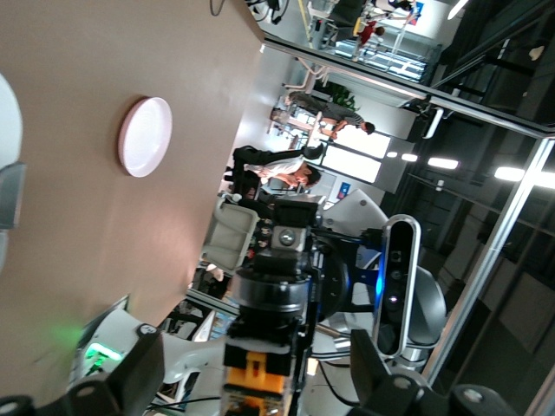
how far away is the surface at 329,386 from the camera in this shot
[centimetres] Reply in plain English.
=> About 57.2 cm.
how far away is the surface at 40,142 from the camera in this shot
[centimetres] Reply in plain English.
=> About 50.4 cm.
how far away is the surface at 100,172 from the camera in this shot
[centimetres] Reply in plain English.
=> About 66.9 cm.
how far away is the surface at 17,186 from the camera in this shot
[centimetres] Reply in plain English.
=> About 32.5 cm.
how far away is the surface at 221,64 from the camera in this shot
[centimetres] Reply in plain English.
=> About 106.3 cm.
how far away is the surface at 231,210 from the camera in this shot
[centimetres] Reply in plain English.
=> About 168.4 cm.
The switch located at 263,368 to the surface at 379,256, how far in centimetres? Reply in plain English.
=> They're about 17.9 cm apart.
